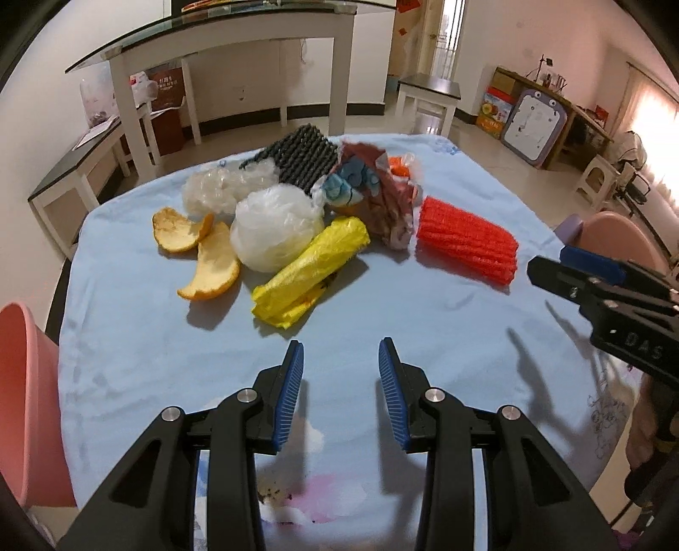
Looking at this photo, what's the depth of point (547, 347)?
15.2 centimetres
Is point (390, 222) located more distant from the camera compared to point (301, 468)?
yes
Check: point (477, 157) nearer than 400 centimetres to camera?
yes
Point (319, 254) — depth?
16.2 centimetres
